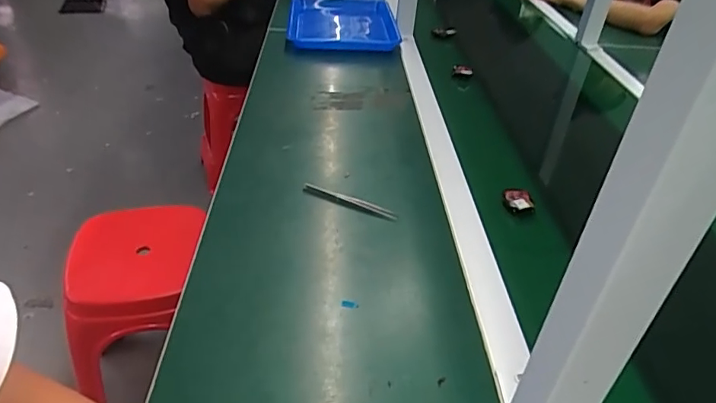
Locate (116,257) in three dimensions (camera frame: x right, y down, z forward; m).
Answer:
(-0.445, 0.104, 0.935)

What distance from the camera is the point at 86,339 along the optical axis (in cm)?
88.2

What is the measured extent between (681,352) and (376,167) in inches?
16.05

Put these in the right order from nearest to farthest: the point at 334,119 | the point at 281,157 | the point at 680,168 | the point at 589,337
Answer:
the point at 680,168 → the point at 589,337 → the point at 281,157 → the point at 334,119

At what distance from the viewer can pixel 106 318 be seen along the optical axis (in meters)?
0.872

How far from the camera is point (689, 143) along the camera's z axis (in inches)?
9.22

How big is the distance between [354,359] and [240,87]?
1.207 metres

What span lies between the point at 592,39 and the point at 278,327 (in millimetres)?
1077

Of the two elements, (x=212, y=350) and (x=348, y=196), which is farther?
(x=348, y=196)

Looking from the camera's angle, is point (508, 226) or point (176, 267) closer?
point (508, 226)

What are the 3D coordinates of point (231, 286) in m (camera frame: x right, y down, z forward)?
(-0.131, 0.088, 0.527)

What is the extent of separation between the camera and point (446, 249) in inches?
22.72

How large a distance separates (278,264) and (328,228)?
7.9 cm

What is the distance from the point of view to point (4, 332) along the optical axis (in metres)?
0.284

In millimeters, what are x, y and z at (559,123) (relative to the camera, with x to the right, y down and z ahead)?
(531, -204, 1351)

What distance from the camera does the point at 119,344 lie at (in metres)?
1.279

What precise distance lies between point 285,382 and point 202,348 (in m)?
0.086

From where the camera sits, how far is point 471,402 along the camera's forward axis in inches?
17.24

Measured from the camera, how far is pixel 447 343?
483 millimetres

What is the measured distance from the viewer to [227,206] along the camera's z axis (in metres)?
0.657

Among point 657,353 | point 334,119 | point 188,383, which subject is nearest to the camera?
point 188,383

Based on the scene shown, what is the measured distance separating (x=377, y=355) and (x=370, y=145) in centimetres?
37.2

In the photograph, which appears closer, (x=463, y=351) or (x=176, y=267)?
(x=463, y=351)
